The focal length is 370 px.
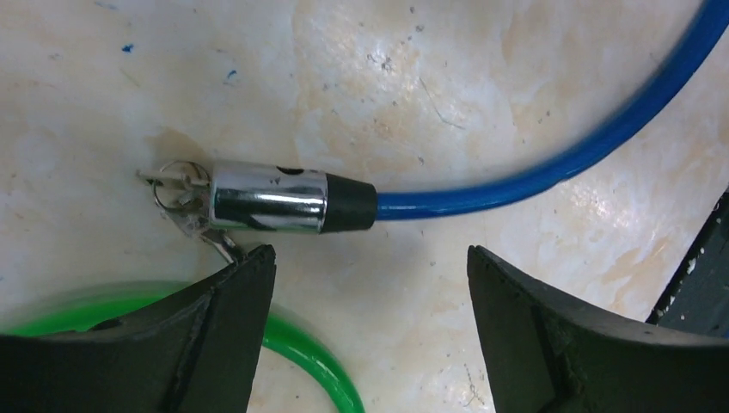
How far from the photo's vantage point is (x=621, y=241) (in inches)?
8.27

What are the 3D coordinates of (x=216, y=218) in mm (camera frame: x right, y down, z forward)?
(-53, 4, 127)

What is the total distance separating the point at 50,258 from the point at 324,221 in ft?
0.336

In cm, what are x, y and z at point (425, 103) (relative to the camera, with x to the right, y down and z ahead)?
(2.4, -4.5, 16.1)

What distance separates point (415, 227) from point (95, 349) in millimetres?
136

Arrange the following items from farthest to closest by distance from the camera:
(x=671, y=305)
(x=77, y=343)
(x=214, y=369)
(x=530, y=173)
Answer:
(x=671, y=305) → (x=530, y=173) → (x=214, y=369) → (x=77, y=343)

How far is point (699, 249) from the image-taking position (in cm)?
22.8

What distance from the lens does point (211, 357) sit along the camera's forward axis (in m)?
0.088

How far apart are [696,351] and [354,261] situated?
0.132 metres

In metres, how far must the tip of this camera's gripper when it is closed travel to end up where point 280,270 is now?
0.041

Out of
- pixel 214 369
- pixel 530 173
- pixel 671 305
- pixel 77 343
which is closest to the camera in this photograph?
pixel 77 343

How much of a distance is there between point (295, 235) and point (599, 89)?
164 millimetres

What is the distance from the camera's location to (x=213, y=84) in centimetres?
13.7

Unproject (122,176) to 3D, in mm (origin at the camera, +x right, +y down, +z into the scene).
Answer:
(-92, -11, 136)

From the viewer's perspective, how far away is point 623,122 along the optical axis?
7.38 inches

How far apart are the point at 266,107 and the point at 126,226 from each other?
70 mm

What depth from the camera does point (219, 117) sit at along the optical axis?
0.140 m

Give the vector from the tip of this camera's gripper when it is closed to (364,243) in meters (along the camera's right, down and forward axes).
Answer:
(-0.003, -0.003, 0.019)

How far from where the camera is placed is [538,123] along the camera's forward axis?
0.178 meters

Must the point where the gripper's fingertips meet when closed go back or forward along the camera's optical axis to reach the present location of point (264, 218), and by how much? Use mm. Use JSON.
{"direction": "back", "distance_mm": 19}

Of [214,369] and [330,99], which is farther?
[330,99]

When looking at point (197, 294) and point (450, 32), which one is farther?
point (450, 32)

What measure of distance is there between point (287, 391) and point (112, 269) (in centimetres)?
9.3

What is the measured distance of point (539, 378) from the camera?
0.282 ft

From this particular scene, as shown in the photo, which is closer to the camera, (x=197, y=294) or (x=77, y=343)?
(x=77, y=343)

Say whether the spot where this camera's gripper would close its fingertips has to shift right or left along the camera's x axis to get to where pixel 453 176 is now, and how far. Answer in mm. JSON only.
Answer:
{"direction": "right", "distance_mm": 38}

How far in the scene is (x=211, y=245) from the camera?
0.150m
